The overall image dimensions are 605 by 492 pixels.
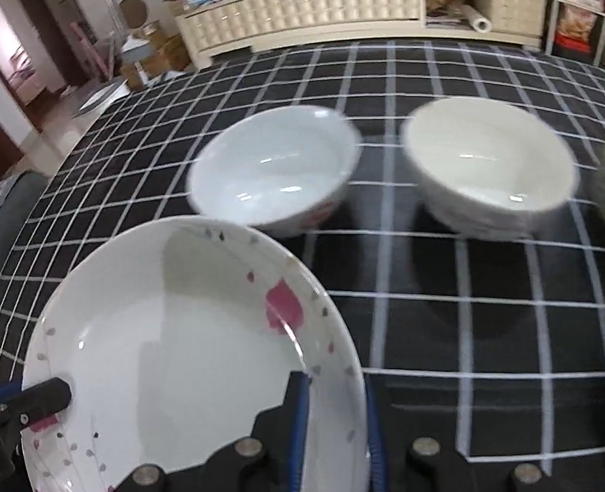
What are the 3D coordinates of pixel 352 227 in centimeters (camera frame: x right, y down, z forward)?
(3.5, -1.3, 23.5)

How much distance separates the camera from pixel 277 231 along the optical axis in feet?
0.642

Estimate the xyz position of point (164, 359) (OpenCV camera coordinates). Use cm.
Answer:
(-7.1, 5.4, 15.4)

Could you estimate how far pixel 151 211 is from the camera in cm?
30.3

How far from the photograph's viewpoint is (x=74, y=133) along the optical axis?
5.875ft

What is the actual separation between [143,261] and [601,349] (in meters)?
0.273

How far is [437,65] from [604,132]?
0.215 m

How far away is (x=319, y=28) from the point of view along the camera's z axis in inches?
53.97

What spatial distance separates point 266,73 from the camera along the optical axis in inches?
16.63

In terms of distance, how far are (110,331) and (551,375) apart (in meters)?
0.252

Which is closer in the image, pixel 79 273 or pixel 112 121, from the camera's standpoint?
pixel 79 273

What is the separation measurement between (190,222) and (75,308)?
3.35 inches

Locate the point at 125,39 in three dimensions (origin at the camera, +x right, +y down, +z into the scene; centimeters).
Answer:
(-87.4, -103.6, 126.8)

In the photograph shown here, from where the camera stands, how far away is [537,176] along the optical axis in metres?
0.189

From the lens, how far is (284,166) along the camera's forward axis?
251 mm

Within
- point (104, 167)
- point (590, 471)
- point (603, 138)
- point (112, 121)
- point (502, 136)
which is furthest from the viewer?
point (112, 121)

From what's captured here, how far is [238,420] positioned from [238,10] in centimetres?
172.0

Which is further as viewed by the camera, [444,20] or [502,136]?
[444,20]

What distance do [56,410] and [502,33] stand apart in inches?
74.37

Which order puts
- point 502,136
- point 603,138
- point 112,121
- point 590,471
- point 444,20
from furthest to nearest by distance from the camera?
point 444,20 → point 112,121 → point 603,138 → point 502,136 → point 590,471

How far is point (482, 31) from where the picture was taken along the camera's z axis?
3.925ft

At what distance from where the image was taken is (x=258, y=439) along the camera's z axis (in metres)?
0.078

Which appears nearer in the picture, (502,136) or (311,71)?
(502,136)
